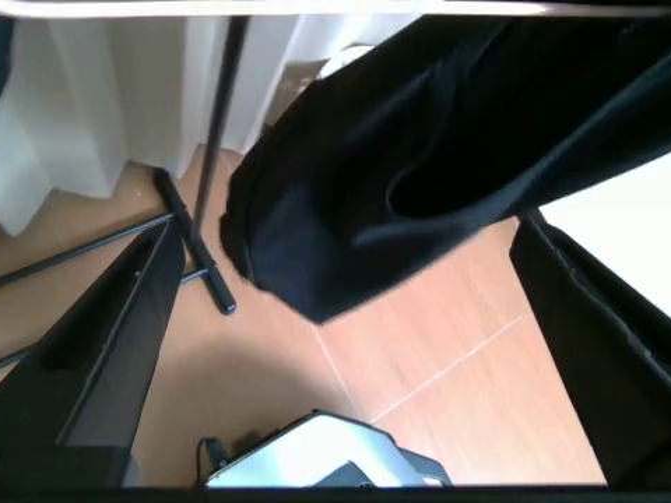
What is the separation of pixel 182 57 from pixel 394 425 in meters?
0.962

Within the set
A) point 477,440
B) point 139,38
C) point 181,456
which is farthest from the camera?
point 477,440

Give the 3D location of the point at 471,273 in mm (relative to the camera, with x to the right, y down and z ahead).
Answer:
(416, 66, 1413)

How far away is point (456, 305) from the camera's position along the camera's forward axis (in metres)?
1.353

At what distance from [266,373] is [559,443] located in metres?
0.872

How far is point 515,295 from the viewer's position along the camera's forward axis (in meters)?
1.443

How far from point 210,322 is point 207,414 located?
0.690ft

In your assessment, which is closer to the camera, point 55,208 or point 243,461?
point 243,461

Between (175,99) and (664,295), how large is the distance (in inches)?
51.80

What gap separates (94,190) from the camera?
40.55 inches

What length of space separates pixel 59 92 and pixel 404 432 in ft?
3.456

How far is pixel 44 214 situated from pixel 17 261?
0.126m

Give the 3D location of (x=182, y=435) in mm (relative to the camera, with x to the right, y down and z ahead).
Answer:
(-332, 398, 968)

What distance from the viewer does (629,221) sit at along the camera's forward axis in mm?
1243

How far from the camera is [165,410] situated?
0.976m

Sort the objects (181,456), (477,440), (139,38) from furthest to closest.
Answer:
(477,440), (181,456), (139,38)

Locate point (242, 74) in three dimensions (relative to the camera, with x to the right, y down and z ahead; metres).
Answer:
(-0.198, -0.376, 0.958)

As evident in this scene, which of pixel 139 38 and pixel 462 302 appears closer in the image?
pixel 139 38

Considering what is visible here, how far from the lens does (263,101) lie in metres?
1.016

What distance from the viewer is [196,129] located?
3.177 ft

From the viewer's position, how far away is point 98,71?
29.20 inches

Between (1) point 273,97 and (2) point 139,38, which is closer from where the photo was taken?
(2) point 139,38

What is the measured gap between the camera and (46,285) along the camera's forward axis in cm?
98.7
